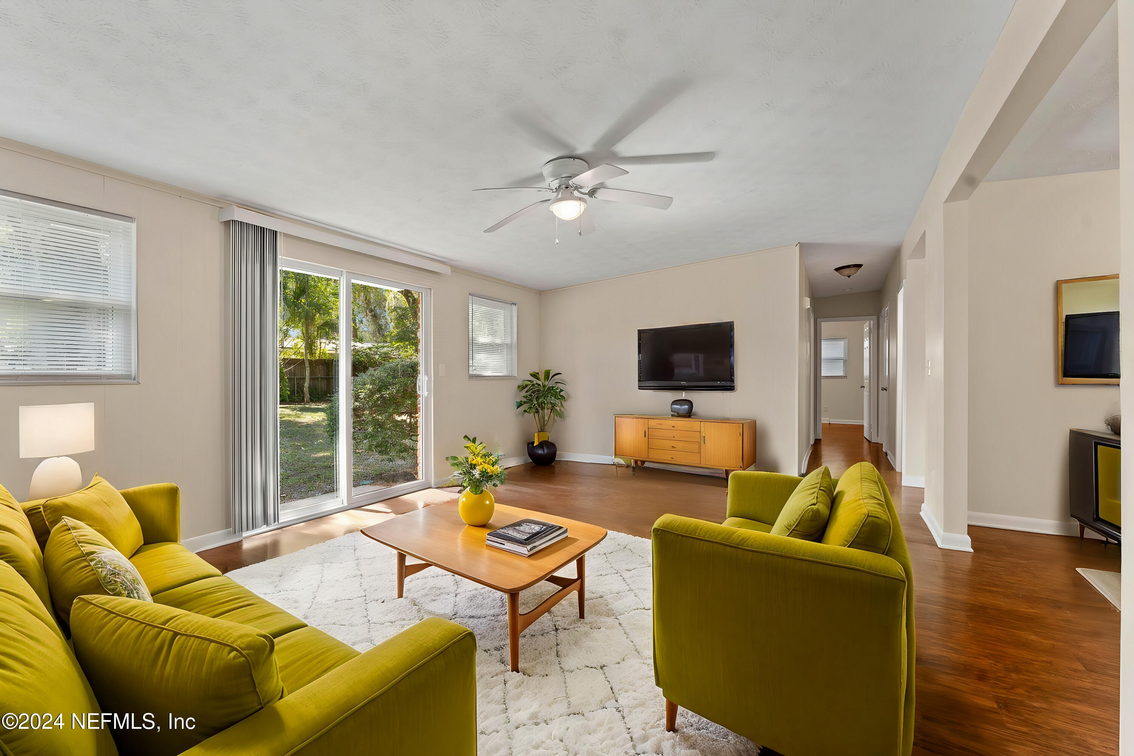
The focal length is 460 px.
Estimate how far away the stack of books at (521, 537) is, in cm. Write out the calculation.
Edge pixels: (486, 542), (567, 529)
True size: about 39.0 cm
Size in the image = sqrt((567 - 486)^2 + (542 - 529)^2) = 82 px
Depth = focal length * true size / size in the image = 460 * 39.0 / 82 = 218.8 cm
